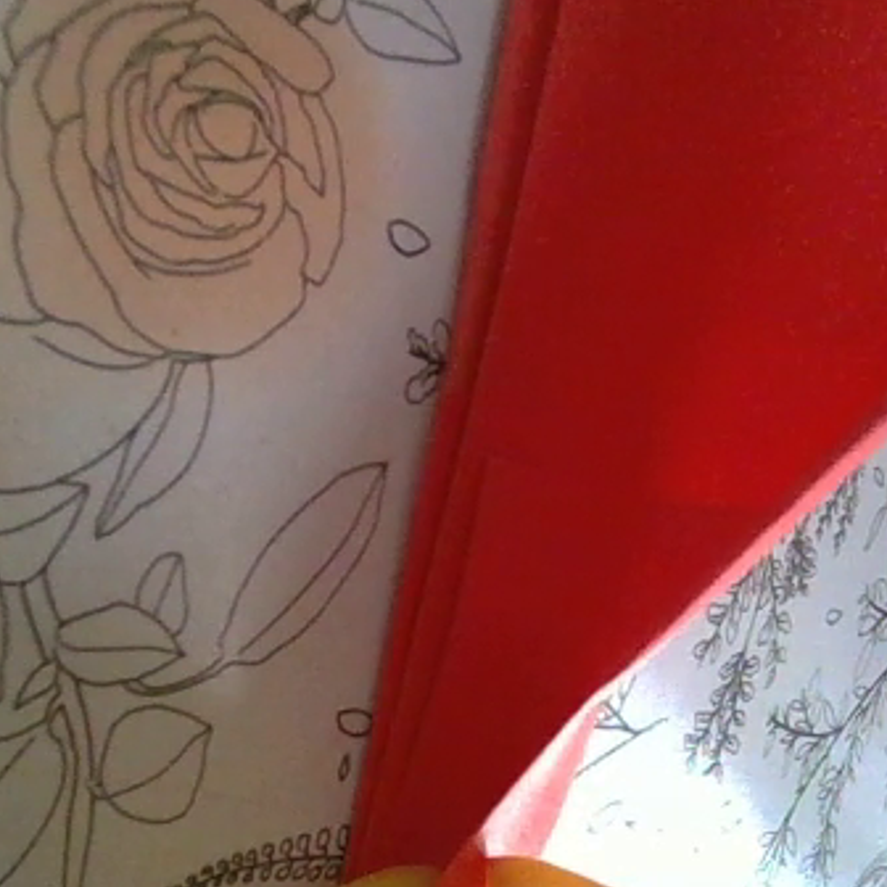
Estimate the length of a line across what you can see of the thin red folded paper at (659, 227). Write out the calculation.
Physical size ~ 4.4 cm
Opposite edges: (501, 63), (862, 438)
Size in pixels = sqrt((862 - 501)**2 + (438 - 63)**2) = 521 px
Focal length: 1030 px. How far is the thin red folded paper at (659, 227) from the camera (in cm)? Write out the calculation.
Distance = focal length * physical size / size in pixels = 1030 * 4.4 / 521 = 8.7 cm
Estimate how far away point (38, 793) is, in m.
0.07
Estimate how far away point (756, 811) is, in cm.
15.1
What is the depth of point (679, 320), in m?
0.09
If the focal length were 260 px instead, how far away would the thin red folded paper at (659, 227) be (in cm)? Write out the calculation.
Distance = focal length * physical size / size in pixels = 260 * 4.4 / 521 = 2.2 cm
